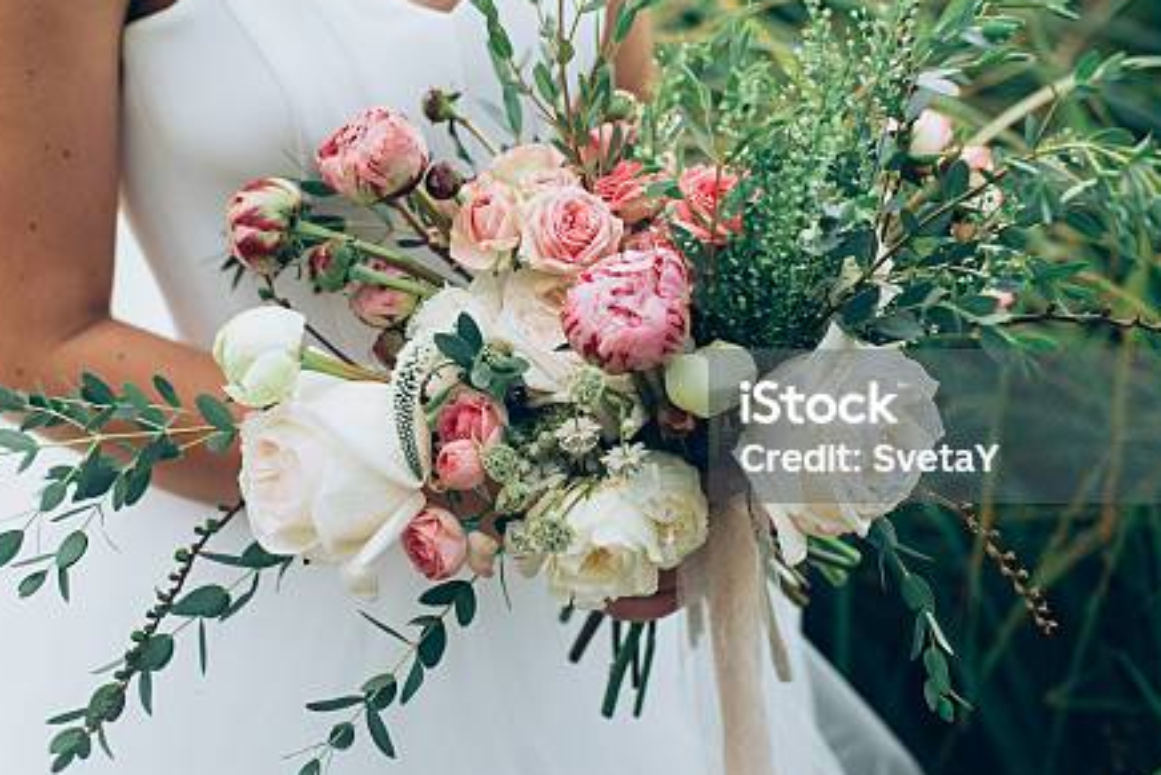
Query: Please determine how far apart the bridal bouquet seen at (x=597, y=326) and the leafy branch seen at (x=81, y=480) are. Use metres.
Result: ~0.246 metres.
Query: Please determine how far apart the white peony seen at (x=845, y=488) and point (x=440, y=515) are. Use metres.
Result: ~0.180 metres.
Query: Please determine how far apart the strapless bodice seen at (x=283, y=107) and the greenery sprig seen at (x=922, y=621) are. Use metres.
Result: ~0.485 metres.
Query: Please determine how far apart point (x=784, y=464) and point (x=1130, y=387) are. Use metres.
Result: ~0.696 metres.
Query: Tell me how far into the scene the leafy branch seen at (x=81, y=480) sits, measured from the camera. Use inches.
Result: ~47.4 inches.
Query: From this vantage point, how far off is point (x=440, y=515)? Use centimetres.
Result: ~120.3 centimetres.
